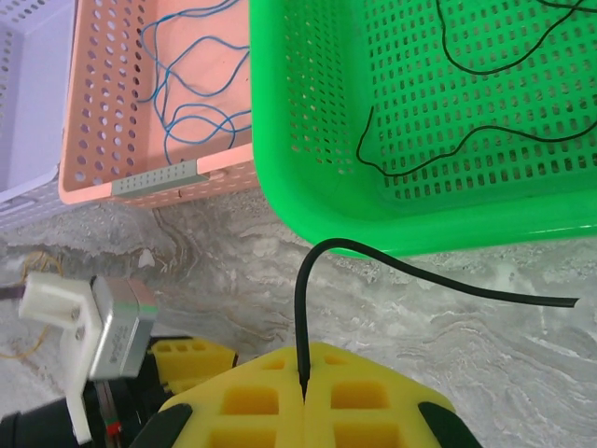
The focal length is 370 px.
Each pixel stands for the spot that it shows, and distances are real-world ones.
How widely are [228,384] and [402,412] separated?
0.033 m

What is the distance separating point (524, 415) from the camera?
0.660ft

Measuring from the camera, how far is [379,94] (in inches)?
10.63

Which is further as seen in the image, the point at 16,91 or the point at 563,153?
the point at 16,91

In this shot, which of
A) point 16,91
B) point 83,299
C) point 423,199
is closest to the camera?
point 83,299

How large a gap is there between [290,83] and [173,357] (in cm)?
18.9

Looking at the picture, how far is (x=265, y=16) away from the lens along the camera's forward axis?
0.211 m

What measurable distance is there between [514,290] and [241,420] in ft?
0.680

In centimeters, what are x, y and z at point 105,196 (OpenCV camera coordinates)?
(-14.1, -2.0, 26.4)

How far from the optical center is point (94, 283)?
0.617 ft

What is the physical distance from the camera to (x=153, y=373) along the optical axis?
0.227 meters

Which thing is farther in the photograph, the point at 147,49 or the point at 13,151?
the point at 13,151

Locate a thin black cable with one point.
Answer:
(300, 301)

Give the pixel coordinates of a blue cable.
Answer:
(197,105)

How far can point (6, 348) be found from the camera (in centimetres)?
42.1

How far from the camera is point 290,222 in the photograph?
0.588 ft

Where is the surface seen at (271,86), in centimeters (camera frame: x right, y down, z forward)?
(-1.5, -7.6, 20.1)

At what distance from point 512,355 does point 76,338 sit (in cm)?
23.5

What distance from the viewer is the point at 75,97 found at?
0.312m
